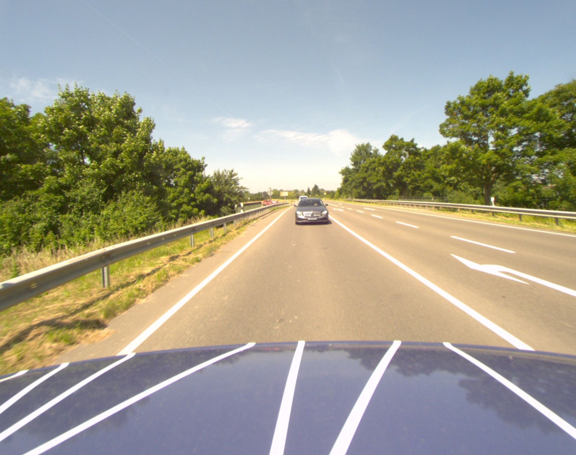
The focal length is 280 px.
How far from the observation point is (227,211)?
31.7 m

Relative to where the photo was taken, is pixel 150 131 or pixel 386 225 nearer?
pixel 386 225

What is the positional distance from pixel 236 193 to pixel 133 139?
18.2 meters

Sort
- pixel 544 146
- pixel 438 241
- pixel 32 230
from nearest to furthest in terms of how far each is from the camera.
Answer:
pixel 438 241 → pixel 32 230 → pixel 544 146

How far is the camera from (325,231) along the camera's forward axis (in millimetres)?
13075

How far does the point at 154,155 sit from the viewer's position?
15660 mm

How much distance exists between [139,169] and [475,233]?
17299mm

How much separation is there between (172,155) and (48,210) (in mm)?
18067

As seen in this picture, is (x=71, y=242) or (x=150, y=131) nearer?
(x=71, y=242)

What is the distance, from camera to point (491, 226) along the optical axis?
42.3ft

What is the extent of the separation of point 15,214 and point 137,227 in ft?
13.7

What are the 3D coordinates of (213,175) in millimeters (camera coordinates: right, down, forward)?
(-8939, -6394, 34233)

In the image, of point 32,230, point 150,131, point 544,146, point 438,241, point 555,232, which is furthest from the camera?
point 544,146

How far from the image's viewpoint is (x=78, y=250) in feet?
36.5

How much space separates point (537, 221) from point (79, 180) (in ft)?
75.7

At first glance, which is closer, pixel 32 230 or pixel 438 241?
pixel 438 241

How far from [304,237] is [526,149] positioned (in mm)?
15555

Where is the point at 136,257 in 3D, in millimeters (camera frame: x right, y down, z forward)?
(-3000, 575, 5887)

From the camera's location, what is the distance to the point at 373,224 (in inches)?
601

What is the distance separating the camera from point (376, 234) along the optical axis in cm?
1158

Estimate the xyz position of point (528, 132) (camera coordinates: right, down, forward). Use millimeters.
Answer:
(14424, -5693, 15744)

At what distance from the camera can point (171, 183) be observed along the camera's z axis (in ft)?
96.0

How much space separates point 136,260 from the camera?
19.1ft
